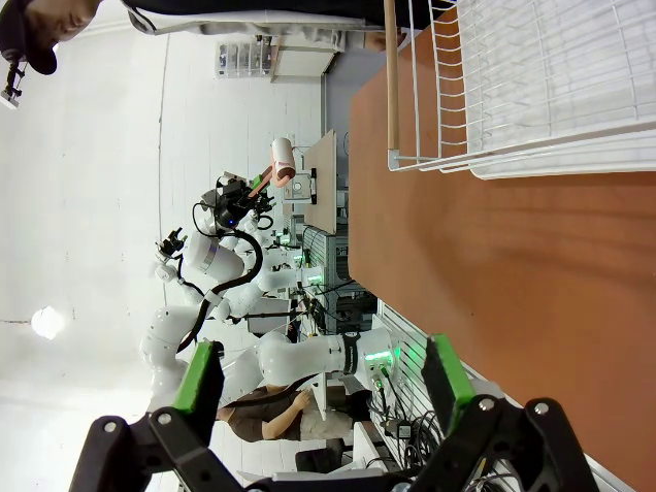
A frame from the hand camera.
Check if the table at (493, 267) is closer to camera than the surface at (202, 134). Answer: Yep.
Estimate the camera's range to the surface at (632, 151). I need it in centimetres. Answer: The surface at (632, 151) sits about 24.9 centimetres away.
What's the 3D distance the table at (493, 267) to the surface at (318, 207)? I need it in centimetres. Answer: That's roughly 205.9 centimetres.
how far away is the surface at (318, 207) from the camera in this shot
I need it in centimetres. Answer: About 251.7 centimetres.
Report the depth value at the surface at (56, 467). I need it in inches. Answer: 93.8 inches or so.
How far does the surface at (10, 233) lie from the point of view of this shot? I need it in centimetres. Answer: Around 311.8 centimetres.
